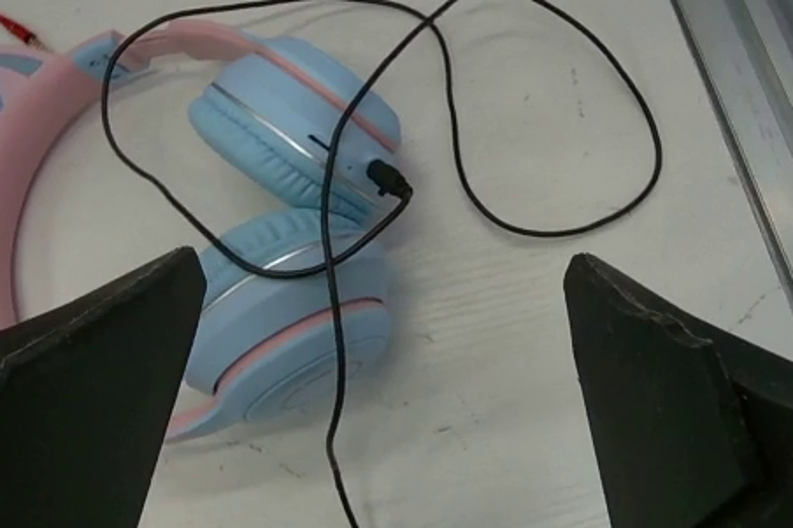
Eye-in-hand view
To be in line with the headphones at column 264, row 351, the fingertips should slide 0.040 m to the left.
In the left-right direction, the cat ear at column 7, row 69 is displaced from the claw by 0.199 m to the left.
The lateral shift required before the jaws line up with the headband at column 34, row 92 is 0.167 m to the left.
The gripper's remaining advance to be level with the cat ear at column 7, row 69 is 0.184 m.
